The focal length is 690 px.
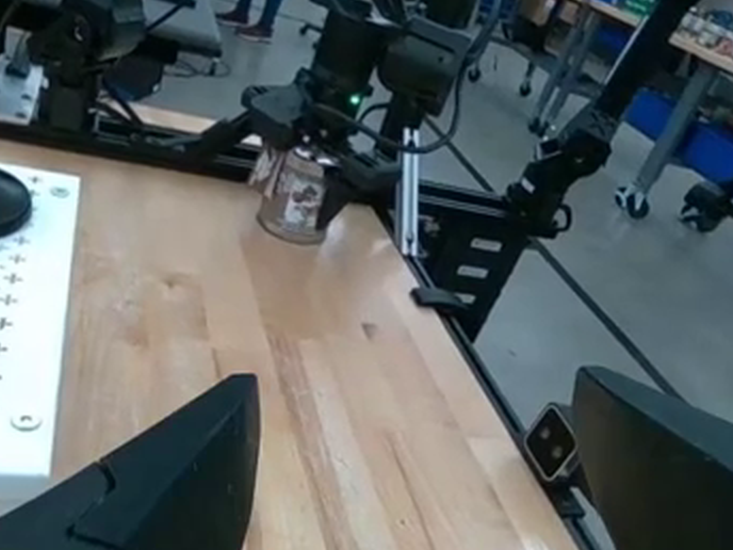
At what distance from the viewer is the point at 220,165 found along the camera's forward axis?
781 millimetres

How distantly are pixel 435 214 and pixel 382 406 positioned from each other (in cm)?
41.9

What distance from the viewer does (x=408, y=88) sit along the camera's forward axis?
61.9 cm

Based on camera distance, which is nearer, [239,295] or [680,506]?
[680,506]

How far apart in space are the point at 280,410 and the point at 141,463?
42.4 centimetres

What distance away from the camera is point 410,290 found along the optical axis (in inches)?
27.82

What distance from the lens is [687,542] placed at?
78 mm

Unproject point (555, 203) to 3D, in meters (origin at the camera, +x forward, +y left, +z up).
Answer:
(0.953, -0.258, 0.098)

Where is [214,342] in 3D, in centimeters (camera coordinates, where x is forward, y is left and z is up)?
(52.7, 11.7, -5.2)

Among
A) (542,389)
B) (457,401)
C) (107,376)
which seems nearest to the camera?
(107,376)

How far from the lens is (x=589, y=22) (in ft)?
15.845

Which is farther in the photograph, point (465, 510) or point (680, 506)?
point (465, 510)

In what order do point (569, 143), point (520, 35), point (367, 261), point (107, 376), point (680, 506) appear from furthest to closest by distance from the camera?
point (520, 35) → point (569, 143) → point (367, 261) → point (107, 376) → point (680, 506)

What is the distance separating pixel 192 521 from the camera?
75mm

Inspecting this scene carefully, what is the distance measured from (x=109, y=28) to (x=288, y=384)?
391 millimetres

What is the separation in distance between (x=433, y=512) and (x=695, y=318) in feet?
9.755

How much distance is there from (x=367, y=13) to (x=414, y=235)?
0.270 meters

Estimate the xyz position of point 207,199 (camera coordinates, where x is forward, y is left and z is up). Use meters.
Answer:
(0.729, 0.169, 0.080)

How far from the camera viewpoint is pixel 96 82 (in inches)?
27.81

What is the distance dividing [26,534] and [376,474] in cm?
42.4

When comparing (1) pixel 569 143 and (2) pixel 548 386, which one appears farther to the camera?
(2) pixel 548 386

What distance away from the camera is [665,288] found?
10.677 feet

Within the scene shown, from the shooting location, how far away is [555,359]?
2.394 metres
